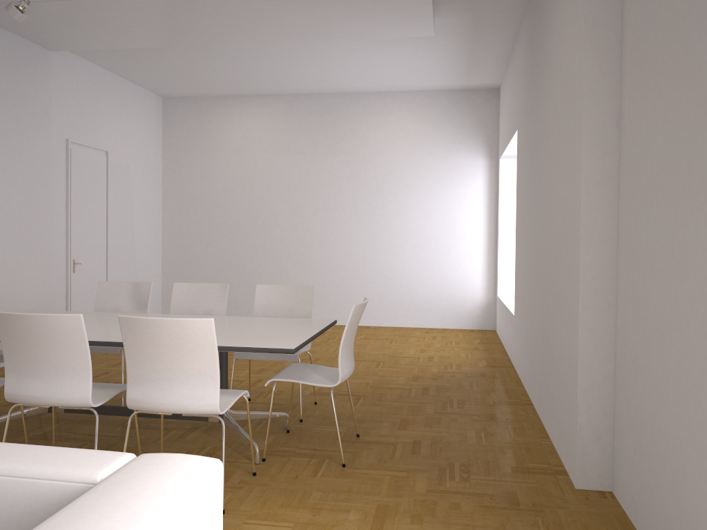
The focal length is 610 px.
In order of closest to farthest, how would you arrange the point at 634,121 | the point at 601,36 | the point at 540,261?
the point at 634,121
the point at 601,36
the point at 540,261

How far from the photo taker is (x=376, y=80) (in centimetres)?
846

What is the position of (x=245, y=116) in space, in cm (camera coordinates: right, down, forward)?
(-167, -210, 944)

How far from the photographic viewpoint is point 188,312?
494 cm

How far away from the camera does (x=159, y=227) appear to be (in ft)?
31.6

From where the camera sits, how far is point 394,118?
908 cm

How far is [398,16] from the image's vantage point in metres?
5.54

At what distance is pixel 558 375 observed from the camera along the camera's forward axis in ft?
12.3

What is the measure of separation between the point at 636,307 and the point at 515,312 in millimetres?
3503

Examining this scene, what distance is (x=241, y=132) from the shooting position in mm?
9456

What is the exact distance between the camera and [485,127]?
888 centimetres

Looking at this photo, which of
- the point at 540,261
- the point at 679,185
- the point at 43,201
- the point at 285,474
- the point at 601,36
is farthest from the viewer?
the point at 43,201

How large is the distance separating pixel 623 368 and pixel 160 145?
8.22 m

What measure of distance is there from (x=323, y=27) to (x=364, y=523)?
15.0 feet

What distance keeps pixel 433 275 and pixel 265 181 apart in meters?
2.94

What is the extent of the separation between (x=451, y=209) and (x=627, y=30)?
5.97 m

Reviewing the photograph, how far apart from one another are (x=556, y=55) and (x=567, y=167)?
913 mm

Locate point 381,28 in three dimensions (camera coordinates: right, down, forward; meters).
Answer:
(0.27, -2.15, 5.87)

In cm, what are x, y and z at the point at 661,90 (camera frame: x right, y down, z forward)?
(127, -67, 252)

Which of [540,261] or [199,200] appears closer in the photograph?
[540,261]

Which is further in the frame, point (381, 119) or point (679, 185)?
point (381, 119)

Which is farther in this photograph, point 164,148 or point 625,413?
point 164,148

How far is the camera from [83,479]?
1145 millimetres
